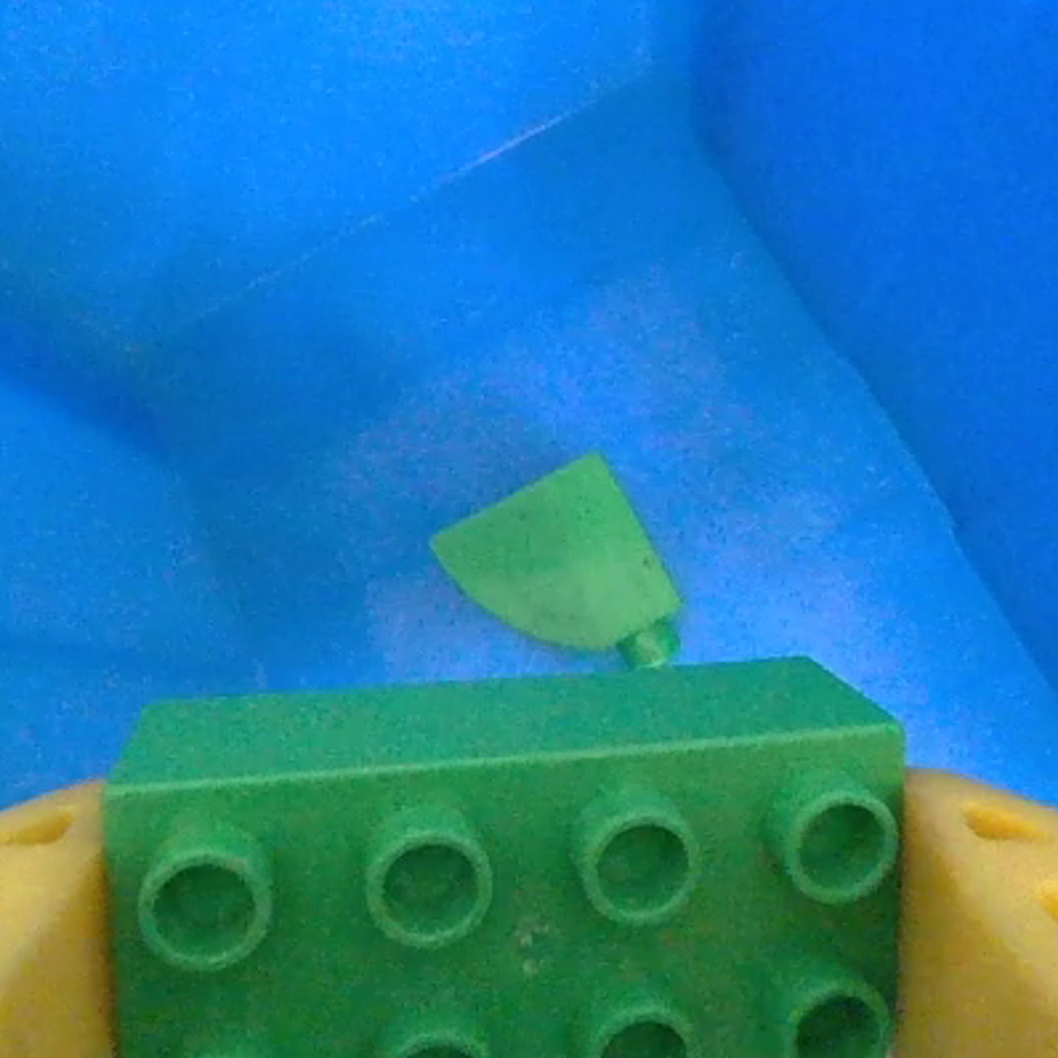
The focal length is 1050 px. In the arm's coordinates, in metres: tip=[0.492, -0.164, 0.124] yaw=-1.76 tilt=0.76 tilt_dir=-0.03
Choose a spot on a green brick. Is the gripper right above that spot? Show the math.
Green brick: at (509, 796)
Going straight down, the gripper lands at: (509, 843)
Gap right in the image ≈ 0.002 m
Gap up in the image ≈ 0.004 m
Image right, in the arm's axes = (cos(yaw), sin(yaw)) = (cos(-1.76), sin(-1.76)) = (-0.188, -0.982)
Image up, in the arm's axes = (-sin(yaw), cos(yaw)) = (0.982, -0.188)
Move = gap right × image right + gap up × image up = 0.002 × (-0.188, -0.982) + 0.004 × (0.982, -0.188) = (0.004, -0.003) m
Goal = tip + move = (0.492, -0.164) + (0.004, -0.003) = (0.496, -0.167) m
Length of the move = √(0.004² + (-0.003)²) = 0.005 m
Lined up (within 0.02 m)? 0.005 < 0.02, so yes
